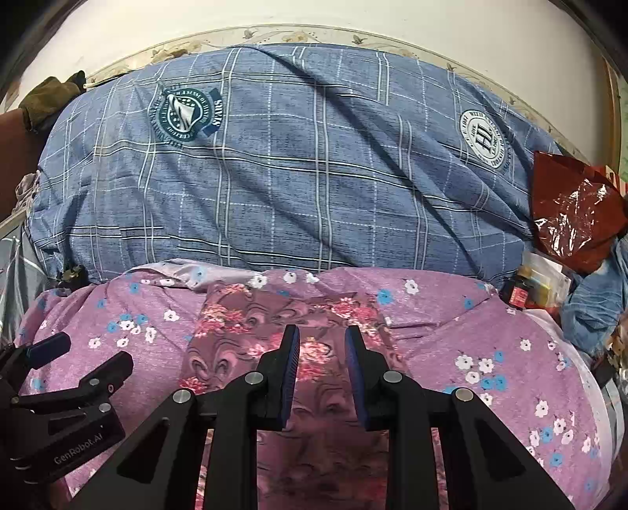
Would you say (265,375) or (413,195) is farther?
(413,195)

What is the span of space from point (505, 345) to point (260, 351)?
324 mm

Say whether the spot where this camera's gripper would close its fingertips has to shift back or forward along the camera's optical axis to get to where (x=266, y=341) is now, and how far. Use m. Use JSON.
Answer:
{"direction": "forward", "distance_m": 0.075}

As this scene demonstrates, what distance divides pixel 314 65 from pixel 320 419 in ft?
1.49

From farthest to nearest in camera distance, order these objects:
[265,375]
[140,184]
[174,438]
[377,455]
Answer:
[140,184], [377,455], [265,375], [174,438]

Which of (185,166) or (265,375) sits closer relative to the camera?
(265,375)

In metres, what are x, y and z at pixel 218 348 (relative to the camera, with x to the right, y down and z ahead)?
(-0.088, 0.071, 0.192)

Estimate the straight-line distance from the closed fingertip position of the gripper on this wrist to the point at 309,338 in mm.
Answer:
88

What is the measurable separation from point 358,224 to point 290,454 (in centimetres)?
29.6

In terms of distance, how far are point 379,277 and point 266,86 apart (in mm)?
337

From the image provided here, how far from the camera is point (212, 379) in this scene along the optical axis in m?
0.17

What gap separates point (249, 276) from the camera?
0.988 feet

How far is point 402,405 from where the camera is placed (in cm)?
6.1

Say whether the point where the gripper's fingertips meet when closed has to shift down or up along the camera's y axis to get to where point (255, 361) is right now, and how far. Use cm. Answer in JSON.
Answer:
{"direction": "down", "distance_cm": 4.2}

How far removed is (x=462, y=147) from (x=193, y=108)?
44.8cm

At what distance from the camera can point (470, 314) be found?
12.02 inches

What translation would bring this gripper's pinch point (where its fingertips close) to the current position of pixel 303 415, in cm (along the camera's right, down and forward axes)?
(-1.2, 7.2, 2.5)

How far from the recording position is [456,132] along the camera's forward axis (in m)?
0.32

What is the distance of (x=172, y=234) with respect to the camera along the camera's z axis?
31.5cm

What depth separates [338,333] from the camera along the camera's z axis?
219 millimetres

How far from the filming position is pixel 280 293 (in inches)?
11.53

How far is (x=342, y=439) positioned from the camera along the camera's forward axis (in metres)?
0.13

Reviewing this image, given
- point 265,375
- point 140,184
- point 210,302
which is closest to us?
point 265,375

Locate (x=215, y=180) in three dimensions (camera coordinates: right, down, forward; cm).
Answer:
(-14.8, -12.7, 30.7)

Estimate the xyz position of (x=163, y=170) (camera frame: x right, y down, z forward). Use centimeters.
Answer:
(-23.7, -15.0, 29.2)

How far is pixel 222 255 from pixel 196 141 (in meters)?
0.18

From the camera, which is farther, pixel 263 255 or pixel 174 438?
pixel 263 255
